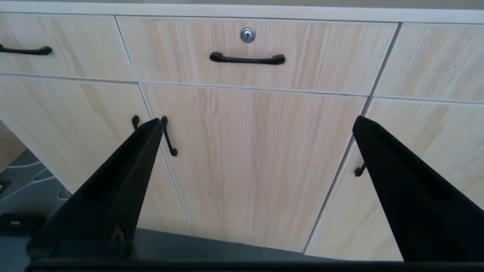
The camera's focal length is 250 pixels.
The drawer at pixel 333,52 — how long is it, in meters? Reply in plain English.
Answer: The true length of the drawer at pixel 333,52, not its pixel size, is 0.377 m.
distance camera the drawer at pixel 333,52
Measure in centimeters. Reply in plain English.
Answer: The drawer at pixel 333,52 sits 34.8 cm from the camera.
